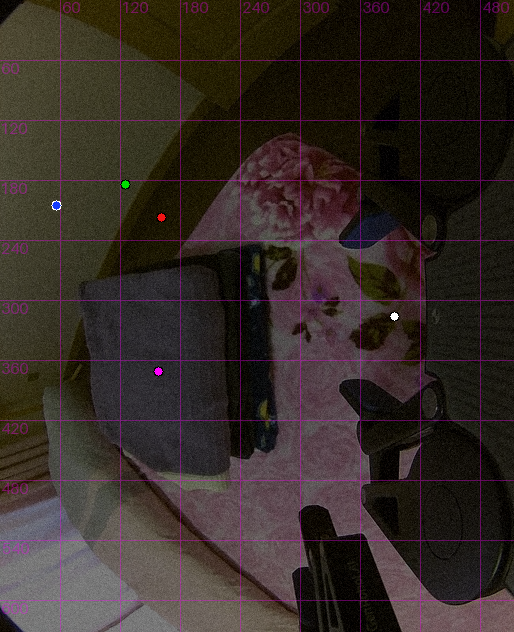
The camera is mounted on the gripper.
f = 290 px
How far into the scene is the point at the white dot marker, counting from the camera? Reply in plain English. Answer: 35.9 cm from the camera.
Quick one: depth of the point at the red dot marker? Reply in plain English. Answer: 122.0 cm from the camera.
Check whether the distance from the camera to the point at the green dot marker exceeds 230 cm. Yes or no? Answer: no
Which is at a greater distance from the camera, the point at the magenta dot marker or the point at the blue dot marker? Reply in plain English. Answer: The point at the blue dot marker, I'd say.
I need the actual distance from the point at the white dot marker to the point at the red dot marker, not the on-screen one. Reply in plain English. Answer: It's about 117.7 cm.
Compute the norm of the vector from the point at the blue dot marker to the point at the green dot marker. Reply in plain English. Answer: Just about 32.4 cm.
